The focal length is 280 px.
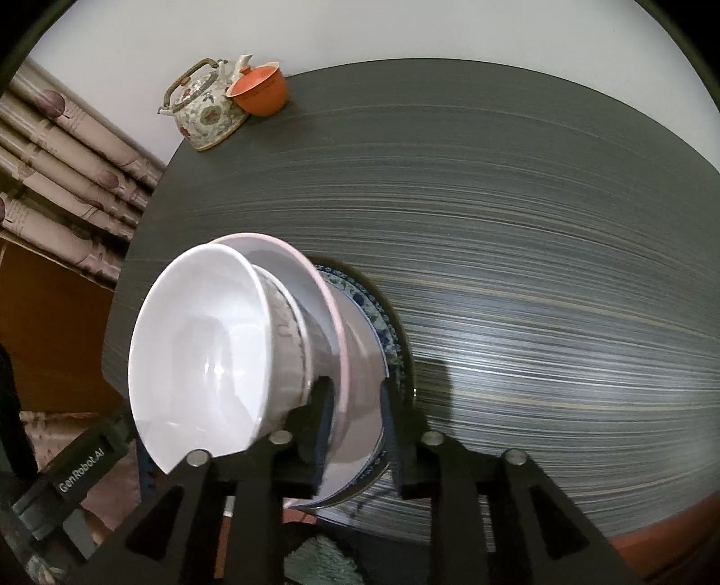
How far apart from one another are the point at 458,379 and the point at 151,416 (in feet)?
0.694

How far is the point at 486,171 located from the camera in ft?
0.779

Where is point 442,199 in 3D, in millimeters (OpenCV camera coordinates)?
(77, -101, 241)

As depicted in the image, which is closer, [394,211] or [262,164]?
[394,211]

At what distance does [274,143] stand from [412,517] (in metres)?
0.451

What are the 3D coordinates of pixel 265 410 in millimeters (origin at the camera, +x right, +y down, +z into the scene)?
(-33, 36, 89)

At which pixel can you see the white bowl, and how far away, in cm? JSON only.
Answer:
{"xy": [202, 355], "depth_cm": 14.9}

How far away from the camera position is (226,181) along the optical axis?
32.9 centimetres

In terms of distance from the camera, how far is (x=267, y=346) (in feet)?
0.313

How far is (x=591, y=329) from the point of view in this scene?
177 millimetres

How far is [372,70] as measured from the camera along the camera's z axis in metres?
0.330

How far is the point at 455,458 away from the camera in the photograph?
68 millimetres

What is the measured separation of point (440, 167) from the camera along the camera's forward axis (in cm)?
25.1

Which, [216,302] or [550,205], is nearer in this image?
[216,302]

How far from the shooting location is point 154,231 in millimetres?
354

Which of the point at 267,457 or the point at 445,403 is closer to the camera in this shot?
the point at 267,457

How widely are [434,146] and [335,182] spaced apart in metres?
0.116

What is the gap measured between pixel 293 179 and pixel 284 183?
12mm
